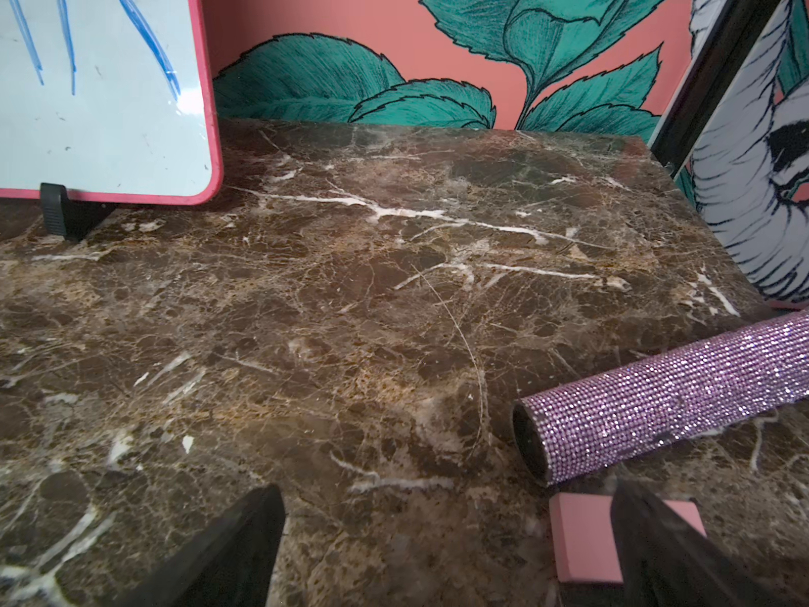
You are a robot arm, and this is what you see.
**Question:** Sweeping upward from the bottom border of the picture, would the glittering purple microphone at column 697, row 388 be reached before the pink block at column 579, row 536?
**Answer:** no

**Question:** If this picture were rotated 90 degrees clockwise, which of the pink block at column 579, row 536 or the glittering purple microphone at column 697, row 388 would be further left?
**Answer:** the pink block

